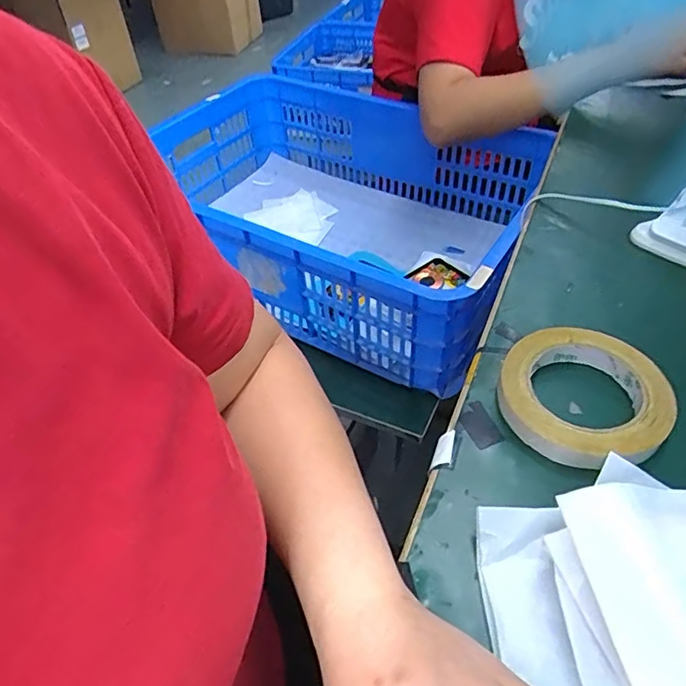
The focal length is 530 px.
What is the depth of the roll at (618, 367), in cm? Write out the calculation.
Edge pixels: (496, 400), (677, 400)
Real size ≈ 13.0 cm
Size in the image = 677 - 496 = 181 px
Depth = focal length * real size / size in the image = 530 * 13.0 / 181 = 38.1 cm
